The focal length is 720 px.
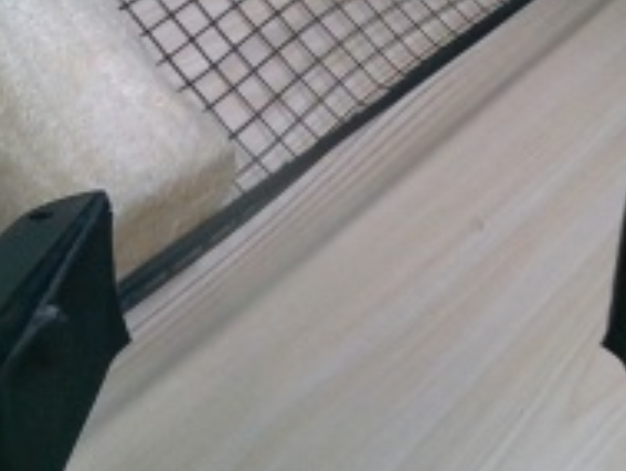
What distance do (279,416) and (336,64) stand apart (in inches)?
5.53

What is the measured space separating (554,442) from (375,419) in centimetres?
7.7

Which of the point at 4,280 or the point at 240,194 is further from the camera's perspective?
the point at 240,194

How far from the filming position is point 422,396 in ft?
0.869

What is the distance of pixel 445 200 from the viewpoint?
0.964ft

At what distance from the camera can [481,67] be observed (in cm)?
32.4

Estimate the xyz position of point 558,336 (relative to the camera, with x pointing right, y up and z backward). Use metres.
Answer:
(0.099, -0.040, -0.296)

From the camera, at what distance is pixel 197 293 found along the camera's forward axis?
0.796ft

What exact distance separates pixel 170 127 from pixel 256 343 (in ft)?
0.301

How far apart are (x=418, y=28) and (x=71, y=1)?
0.559 feet

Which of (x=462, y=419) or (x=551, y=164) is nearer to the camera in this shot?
(x=462, y=419)

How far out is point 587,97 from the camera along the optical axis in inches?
13.59

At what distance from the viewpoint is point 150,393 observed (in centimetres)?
22.8

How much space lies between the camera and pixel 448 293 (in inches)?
11.08

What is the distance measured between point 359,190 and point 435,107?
0.057m

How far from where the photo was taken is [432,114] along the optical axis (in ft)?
0.999

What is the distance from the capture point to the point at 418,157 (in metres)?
0.295

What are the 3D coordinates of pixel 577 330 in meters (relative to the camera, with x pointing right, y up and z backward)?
(0.109, -0.038, -0.301)

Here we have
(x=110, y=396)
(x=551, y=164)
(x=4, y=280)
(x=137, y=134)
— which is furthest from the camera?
(x=551, y=164)

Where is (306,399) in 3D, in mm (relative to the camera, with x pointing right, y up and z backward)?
(-2, -55, -247)

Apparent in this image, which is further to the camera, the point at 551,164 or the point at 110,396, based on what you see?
the point at 551,164

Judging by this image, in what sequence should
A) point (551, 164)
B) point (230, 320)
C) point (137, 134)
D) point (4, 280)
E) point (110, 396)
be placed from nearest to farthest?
1. point (4, 280)
2. point (137, 134)
3. point (110, 396)
4. point (230, 320)
5. point (551, 164)

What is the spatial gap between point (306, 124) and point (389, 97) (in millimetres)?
37
